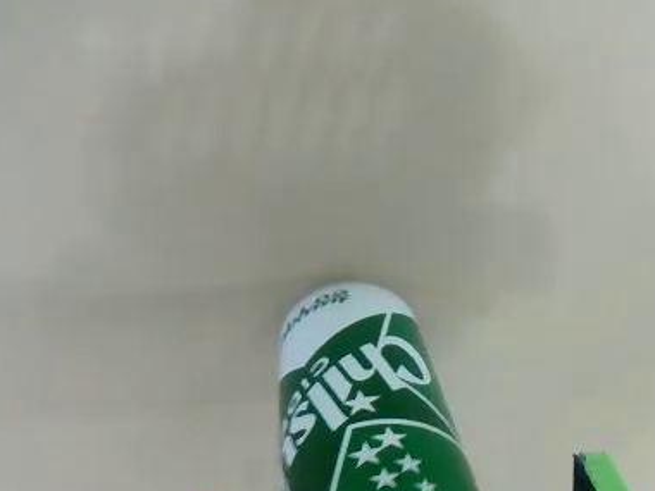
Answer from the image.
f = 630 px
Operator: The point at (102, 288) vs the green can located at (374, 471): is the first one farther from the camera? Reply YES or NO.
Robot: YES.
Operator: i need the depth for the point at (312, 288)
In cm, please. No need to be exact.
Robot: 21 centimetres.
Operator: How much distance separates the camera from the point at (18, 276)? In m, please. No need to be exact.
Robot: 0.19 metres from the camera.
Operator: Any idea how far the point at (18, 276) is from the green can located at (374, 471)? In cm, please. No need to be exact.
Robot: I'd say 14 centimetres.
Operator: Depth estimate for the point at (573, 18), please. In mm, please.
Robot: 184 millimetres, roughly.
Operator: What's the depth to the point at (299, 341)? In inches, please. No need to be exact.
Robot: That's 7 inches.
